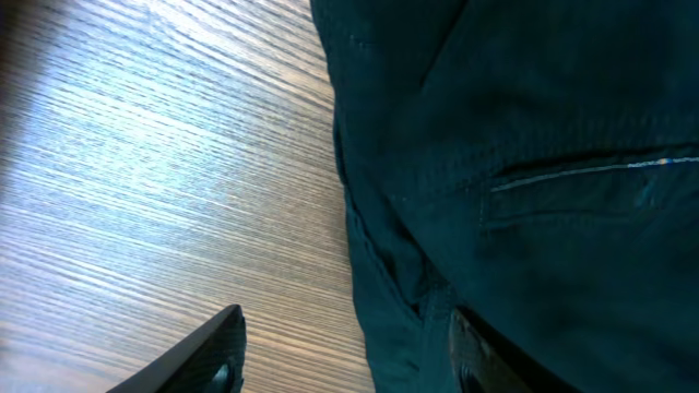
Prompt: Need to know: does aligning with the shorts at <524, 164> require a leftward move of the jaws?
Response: no

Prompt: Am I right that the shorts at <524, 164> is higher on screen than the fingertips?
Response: yes

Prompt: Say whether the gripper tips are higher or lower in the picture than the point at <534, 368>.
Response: higher

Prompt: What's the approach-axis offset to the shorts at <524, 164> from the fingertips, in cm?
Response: about 4.8 cm

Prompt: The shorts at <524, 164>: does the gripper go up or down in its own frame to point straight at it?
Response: up

